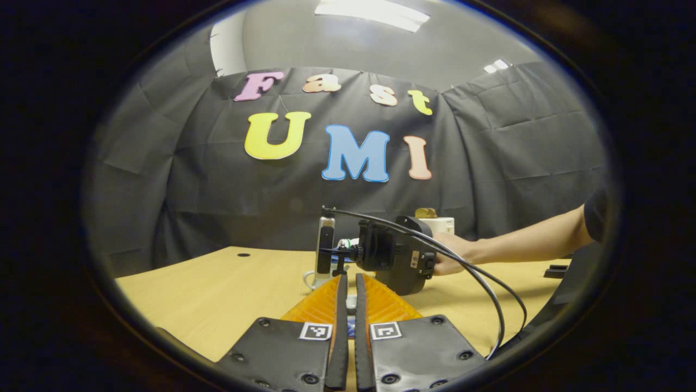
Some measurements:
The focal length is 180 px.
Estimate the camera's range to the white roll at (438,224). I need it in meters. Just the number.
0.645
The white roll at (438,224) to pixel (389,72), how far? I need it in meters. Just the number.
1.417
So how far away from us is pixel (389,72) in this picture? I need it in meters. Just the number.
1.085
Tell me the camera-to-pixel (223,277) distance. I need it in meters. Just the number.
0.355
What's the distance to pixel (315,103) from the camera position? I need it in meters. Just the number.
0.863
